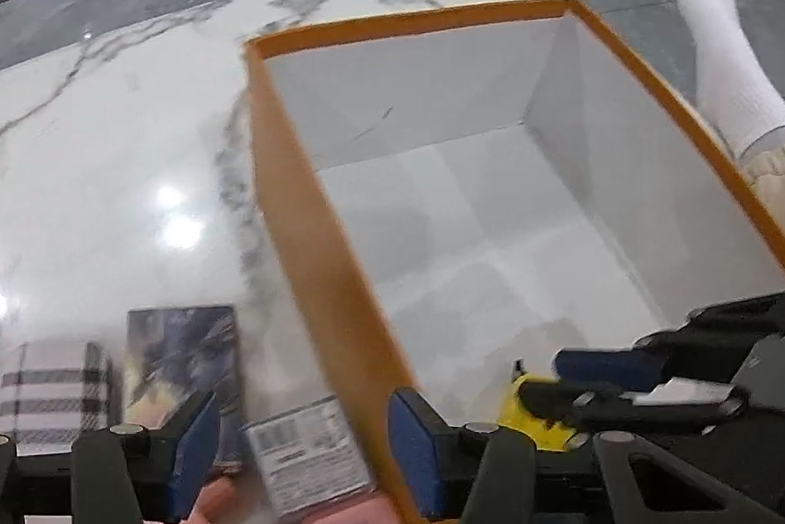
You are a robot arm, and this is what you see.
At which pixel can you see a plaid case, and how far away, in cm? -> 55,395, 28.4 cm
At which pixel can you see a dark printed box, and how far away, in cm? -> 180,358, 29.6 cm
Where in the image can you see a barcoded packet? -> 308,453
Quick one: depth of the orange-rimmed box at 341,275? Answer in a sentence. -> The depth at the orange-rimmed box at 341,275 is 23.8 cm.
